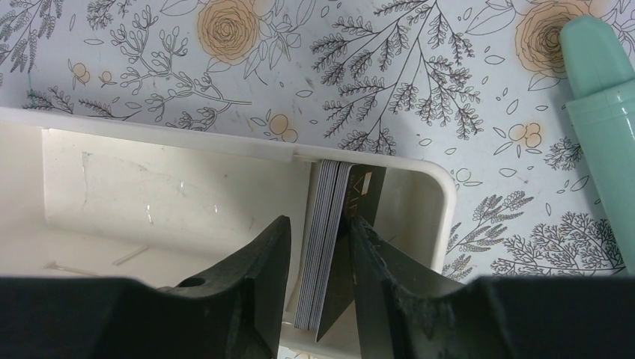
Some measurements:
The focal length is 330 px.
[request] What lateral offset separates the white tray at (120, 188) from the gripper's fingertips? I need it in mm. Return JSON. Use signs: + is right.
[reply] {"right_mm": -136}
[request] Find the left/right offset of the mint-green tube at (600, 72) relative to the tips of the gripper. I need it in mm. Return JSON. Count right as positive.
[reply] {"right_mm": 130}
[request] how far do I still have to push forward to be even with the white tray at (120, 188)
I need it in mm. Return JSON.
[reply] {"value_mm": 55}
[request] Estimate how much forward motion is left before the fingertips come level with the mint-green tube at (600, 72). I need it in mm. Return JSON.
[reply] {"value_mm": 52}
